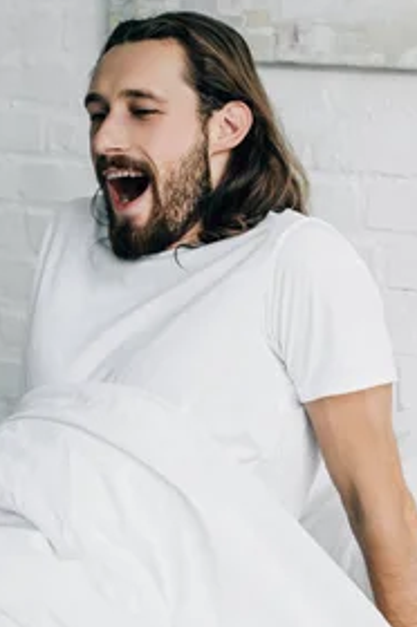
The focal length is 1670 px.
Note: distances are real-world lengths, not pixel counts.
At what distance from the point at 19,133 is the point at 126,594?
1.32 metres

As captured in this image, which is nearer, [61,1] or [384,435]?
[384,435]

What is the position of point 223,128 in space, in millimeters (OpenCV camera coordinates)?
(18, -231, 2089)

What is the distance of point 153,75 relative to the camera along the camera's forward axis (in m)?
2.06

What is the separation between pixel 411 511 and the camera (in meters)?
1.84

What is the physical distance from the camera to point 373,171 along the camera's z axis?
2.46 m

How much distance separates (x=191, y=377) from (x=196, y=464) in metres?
0.14

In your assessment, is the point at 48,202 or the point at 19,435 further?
the point at 48,202

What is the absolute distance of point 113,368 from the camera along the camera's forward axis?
2.00 meters

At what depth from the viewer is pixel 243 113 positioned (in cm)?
209

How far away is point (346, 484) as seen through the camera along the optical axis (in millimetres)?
1849

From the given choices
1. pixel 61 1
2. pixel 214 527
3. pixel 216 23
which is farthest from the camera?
pixel 61 1

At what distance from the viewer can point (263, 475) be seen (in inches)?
75.5

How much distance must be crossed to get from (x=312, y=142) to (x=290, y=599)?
3.09 ft

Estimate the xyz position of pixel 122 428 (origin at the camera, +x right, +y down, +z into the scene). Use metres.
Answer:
(-0.09, 0.13, 1.83)

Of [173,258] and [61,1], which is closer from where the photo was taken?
[173,258]

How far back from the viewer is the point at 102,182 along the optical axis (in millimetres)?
2099

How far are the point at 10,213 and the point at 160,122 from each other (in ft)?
3.04

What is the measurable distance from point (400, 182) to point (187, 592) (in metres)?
0.89

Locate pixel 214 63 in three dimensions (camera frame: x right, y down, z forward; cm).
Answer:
(1, -31, 208)

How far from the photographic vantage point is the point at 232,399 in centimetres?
189

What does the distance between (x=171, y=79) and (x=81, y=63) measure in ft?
2.48

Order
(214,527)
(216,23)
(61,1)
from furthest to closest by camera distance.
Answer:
(61,1)
(216,23)
(214,527)
